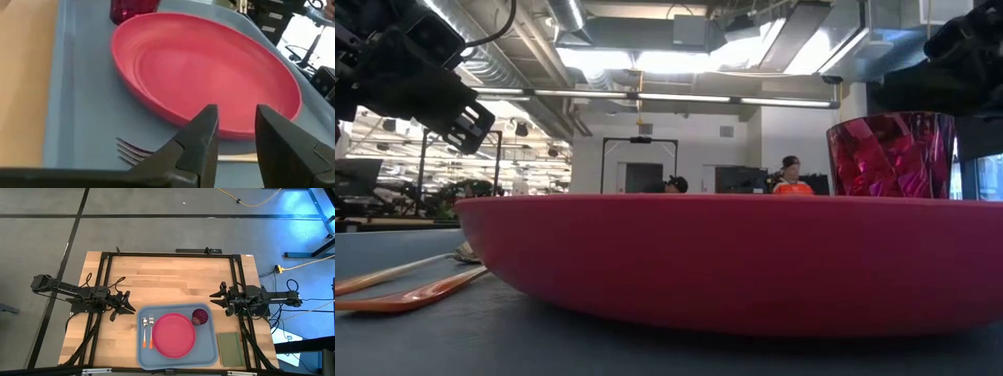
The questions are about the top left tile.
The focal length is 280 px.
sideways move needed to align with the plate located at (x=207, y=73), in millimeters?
Seen from the wrist camera, the plate located at (x=207, y=73) is offset from the fingertips by 14 mm to the left.

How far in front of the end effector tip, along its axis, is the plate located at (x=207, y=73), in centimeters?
Looking down the gripper's axis, the fingertips are behind the plate located at (x=207, y=73) by 26.1 cm.

